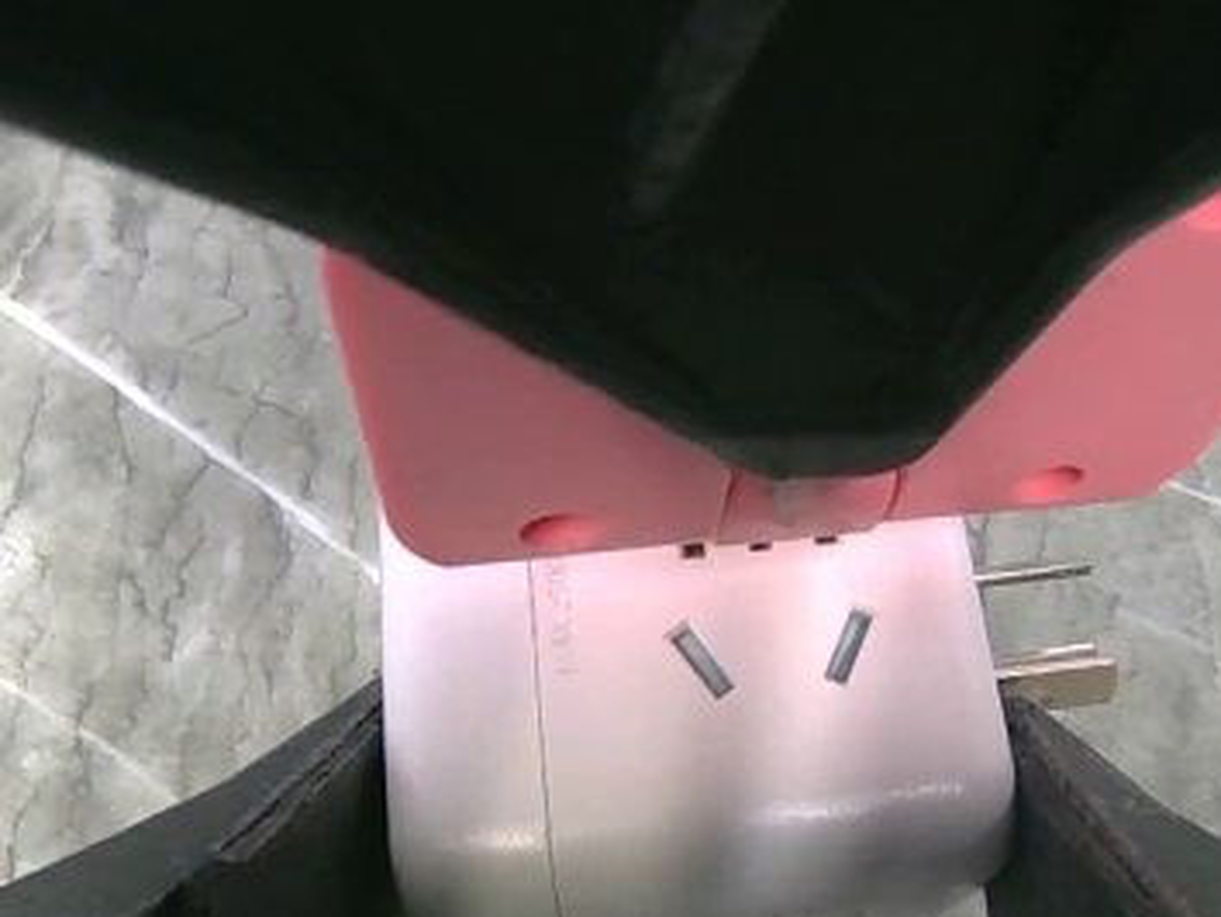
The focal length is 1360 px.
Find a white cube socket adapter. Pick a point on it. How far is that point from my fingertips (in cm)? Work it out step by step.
Where the fingertips would meet: at (714, 721), depth ~ 14.9 cm
White cube socket adapter: at (729, 756), depth ~ 12.0 cm
Forward = object depth - fingertip depth = 12.0 - 14.9 = -2.9 cm
Right of the fingertips ~ 0.2 cm
Down from the fingertips ~ 0.0 cm
Straight-line distance = sqrt(forward**2 + right**2 + down**2) = sqrt((-2.9)**2 + 0.2**2 + 0.0**2) = 2.9 cm
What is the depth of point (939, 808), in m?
0.121
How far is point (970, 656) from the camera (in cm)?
12.6
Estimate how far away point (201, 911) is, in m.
0.087
